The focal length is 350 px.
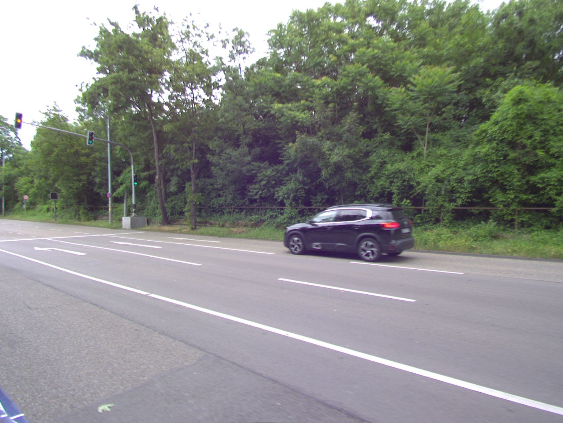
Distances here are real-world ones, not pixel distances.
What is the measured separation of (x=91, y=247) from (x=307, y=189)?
34.9 feet

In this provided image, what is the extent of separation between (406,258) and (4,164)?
69.2m

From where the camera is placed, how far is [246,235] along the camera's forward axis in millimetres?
18674

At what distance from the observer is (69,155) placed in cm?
3562

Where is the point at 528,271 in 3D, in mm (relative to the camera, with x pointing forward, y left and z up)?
(8284, -5633, -1341)

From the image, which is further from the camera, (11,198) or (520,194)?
(11,198)

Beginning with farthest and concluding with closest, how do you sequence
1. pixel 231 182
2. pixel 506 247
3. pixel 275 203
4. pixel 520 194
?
pixel 231 182
pixel 275 203
pixel 520 194
pixel 506 247

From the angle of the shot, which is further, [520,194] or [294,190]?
[294,190]

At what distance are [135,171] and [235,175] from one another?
12354 mm

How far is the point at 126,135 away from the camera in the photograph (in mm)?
27428

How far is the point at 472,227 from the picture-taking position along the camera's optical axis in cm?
1258

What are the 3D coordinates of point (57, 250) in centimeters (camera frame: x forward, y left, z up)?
(1340, 880, -148)

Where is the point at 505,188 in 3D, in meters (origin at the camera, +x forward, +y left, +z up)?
(12.91, -8.01, 0.82)

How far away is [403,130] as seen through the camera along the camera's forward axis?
53.1 ft

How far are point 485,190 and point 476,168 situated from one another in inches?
42.7

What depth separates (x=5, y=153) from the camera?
63.6m

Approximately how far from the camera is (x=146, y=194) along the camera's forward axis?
3260cm

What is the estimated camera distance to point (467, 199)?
552 inches

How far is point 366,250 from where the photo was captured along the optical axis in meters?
10.4

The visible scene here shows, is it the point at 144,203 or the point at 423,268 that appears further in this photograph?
the point at 144,203

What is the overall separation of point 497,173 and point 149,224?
80.3ft

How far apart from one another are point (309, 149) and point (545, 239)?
30.9 ft

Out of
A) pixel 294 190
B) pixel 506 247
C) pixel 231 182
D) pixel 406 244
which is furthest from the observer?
pixel 231 182
